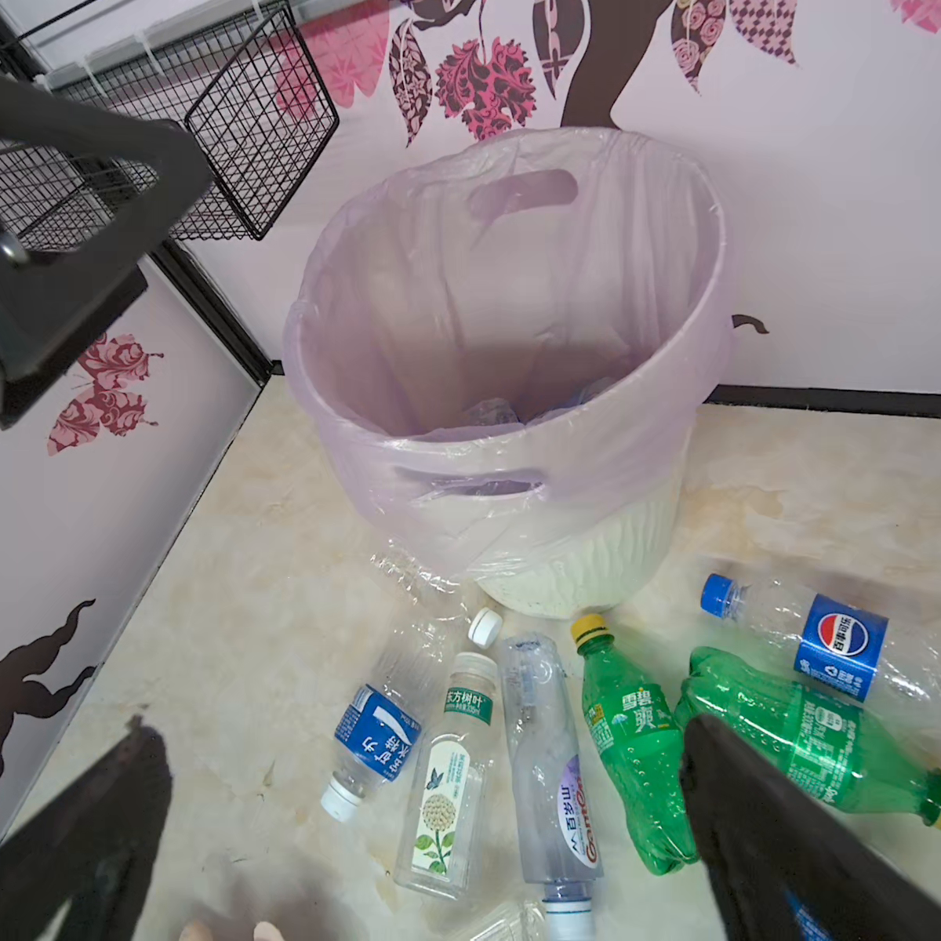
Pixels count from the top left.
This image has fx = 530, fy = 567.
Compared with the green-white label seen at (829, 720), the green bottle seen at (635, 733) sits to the left in the photo.
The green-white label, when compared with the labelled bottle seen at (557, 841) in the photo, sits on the right.
